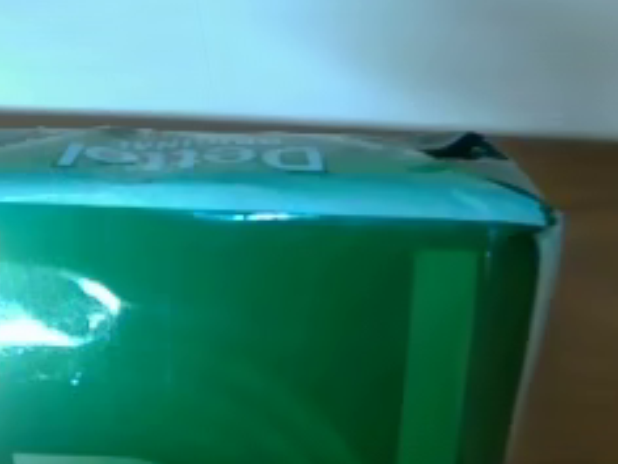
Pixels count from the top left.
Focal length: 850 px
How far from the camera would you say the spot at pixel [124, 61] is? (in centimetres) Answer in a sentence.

The distance between the lens and the spot at pixel [124, 61] is 48.2 centimeters.

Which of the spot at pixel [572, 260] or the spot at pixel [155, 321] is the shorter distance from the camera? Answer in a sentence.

Comparing how far the spot at pixel [572, 260] and the spot at pixel [155, 321] are from the camera, the nearer is the spot at pixel [155, 321].

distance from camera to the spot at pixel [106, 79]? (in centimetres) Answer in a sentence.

Relative to the camera, the spot at pixel [106, 79] sits at a depth of 50.1 centimeters.

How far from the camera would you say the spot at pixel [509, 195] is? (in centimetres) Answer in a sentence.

The distance between the camera and the spot at pixel [509, 195] comes out to 5.9 centimeters.

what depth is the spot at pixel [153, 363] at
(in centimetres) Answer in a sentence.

Looking through the camera, the spot at pixel [153, 363] is about 5.7 centimeters away.

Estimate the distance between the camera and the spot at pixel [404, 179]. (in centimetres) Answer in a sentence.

The distance between the camera and the spot at pixel [404, 179] comes out to 5.9 centimeters.

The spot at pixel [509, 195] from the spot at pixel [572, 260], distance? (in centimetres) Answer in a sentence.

In the real scene, the spot at pixel [509, 195] and the spot at pixel [572, 260] are separated by 45.7 centimeters, point to point.

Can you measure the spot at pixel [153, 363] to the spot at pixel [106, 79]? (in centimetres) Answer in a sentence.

The actual distance between the spot at pixel [153, 363] and the spot at pixel [106, 79] is close to 46.9 centimeters.

